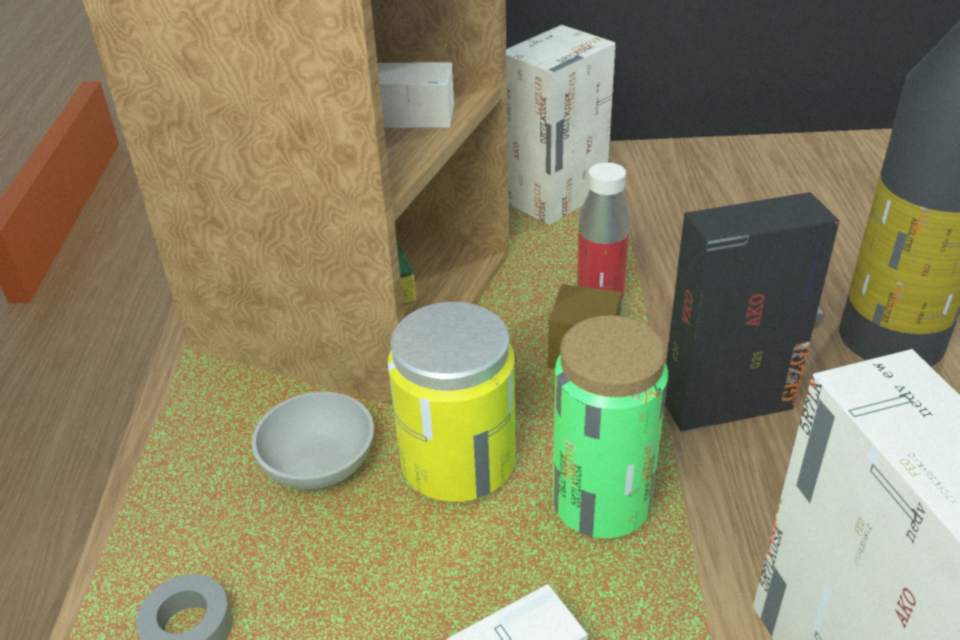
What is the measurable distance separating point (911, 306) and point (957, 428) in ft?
1.054

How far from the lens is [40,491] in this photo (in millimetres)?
1713

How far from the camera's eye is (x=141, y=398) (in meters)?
0.786

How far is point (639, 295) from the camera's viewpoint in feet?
2.861

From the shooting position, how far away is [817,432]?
19.25 inches

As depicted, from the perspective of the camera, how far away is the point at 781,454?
0.713 meters

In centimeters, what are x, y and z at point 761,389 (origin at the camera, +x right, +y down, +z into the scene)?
(21.8, 5.4, 72.4)

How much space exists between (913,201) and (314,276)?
45.1 cm

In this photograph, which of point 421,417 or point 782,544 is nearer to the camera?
point 782,544

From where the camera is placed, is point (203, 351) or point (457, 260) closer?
point (203, 351)

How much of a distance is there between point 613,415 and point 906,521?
187 millimetres

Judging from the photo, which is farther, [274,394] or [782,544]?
[274,394]

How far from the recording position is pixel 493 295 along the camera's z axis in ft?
2.885

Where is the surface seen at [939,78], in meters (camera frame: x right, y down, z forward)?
(0.319, -0.168, 0.649)

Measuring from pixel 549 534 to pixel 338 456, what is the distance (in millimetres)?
175

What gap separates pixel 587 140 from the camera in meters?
0.951

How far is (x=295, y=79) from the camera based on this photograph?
0.606 meters
